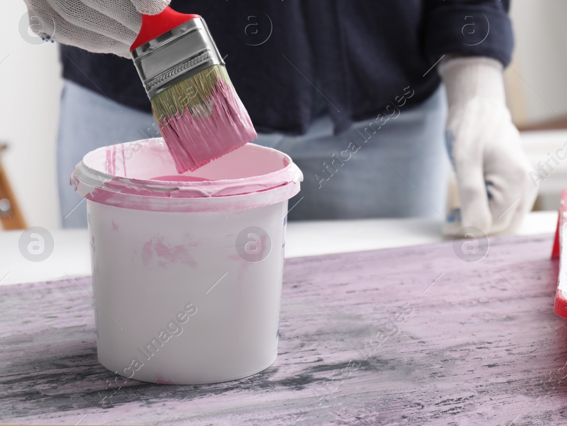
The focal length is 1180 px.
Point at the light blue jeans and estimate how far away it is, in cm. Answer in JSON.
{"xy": [325, 160], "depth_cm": 125.4}
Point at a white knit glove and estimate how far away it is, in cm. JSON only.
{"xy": [485, 149], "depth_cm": 119.8}
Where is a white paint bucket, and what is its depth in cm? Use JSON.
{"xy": [185, 260], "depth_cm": 82.5}
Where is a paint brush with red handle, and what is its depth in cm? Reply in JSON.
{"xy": [178, 64], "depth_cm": 85.6}
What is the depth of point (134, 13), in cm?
88.2
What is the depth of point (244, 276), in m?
0.84
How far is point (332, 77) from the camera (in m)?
1.22
